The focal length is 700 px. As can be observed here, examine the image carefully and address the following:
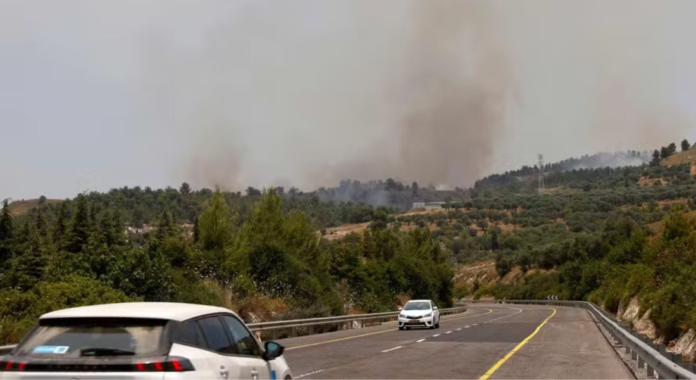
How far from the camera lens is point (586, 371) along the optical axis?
16562 mm

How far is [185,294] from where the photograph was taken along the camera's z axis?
30.9 m

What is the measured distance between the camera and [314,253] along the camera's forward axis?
5784cm

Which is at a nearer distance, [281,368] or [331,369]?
[281,368]

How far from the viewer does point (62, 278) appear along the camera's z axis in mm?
25859

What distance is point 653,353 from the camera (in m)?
13.0

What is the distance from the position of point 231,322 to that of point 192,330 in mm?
1079

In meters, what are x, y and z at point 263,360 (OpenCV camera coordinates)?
(-0.91, 1.83, 7.49)

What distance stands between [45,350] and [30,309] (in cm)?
1729

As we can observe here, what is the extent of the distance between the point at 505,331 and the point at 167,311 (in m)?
28.6

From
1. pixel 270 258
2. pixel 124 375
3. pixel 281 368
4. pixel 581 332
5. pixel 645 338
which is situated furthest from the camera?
pixel 270 258

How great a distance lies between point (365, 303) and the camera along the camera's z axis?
5731 cm

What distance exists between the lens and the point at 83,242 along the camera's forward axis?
78312mm

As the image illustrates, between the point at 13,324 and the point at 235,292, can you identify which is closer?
the point at 13,324

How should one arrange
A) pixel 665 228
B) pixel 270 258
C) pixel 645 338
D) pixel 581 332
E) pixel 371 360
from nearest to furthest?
pixel 645 338, pixel 371 360, pixel 581 332, pixel 270 258, pixel 665 228

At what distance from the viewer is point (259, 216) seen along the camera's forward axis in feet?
184

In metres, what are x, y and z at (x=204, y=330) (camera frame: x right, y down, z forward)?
(-1.33, 1.31, 6.46)

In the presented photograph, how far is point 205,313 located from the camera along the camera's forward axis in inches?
263

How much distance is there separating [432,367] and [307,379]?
12.0 feet

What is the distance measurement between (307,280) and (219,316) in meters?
38.2

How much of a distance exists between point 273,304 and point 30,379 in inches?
1265

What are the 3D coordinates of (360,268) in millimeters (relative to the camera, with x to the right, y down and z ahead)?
(1175, 7076, 63125)

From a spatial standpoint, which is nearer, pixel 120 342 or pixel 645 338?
pixel 120 342
